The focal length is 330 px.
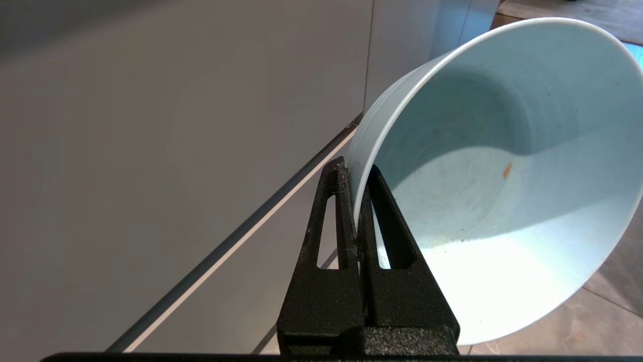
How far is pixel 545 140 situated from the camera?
202 millimetres

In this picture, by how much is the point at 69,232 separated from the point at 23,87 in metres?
0.103

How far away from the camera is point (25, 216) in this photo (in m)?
0.208

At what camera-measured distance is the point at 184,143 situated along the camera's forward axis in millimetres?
282

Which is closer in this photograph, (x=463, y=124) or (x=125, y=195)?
(x=463, y=124)

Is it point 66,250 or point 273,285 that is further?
point 273,285

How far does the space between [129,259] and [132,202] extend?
5.7 centimetres

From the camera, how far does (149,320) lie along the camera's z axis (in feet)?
1.098

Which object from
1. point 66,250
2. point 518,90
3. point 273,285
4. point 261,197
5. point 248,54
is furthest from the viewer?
point 273,285

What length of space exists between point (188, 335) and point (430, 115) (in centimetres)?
37.9

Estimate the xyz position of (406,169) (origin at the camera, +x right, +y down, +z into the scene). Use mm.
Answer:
(58, -12, 218)

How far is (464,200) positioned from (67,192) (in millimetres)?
272

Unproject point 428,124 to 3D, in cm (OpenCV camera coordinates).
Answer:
(6.9, -4.0, 20.7)

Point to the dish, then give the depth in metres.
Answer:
(502,191), 0.223 metres

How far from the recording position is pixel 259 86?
32.8 centimetres

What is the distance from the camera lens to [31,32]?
17.4cm

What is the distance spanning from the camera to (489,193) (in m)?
0.226

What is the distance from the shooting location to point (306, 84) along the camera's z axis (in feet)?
1.272
